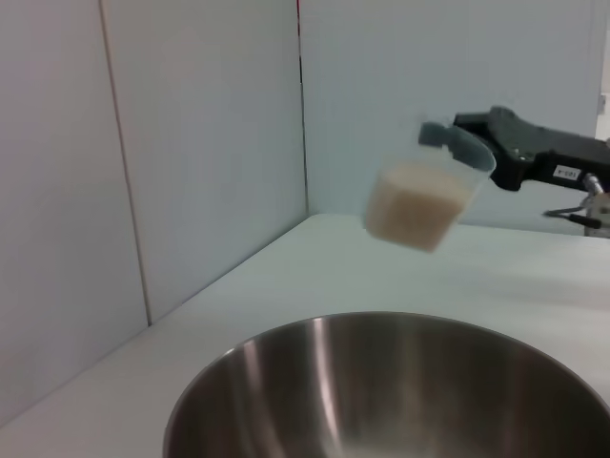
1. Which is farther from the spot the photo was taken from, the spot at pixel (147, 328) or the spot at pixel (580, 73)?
the spot at pixel (580, 73)
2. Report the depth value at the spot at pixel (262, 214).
785 millimetres
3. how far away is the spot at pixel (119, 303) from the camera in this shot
544 millimetres
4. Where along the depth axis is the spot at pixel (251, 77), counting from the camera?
726 millimetres
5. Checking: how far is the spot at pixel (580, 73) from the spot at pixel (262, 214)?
435 millimetres
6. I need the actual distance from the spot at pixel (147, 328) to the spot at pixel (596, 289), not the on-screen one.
467 millimetres
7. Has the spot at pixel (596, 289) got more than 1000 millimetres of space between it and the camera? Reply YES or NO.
NO
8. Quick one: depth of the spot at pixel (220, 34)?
659 millimetres
